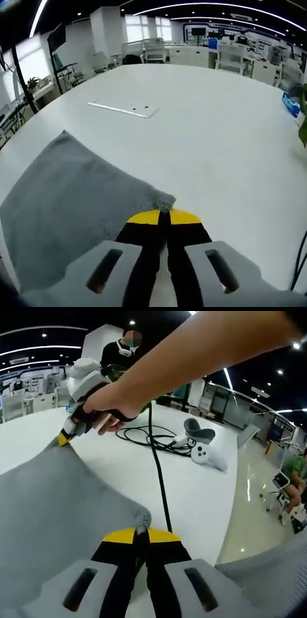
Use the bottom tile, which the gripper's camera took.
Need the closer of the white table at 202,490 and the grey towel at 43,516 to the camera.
Comparing the white table at 202,490 with the grey towel at 43,516, the nearer to the camera is the grey towel.
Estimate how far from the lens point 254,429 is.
The camera sees point 254,429 at a depth of 0.762 metres.
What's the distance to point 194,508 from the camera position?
Measured from the camera, point 194,508 is 0.256 metres away.
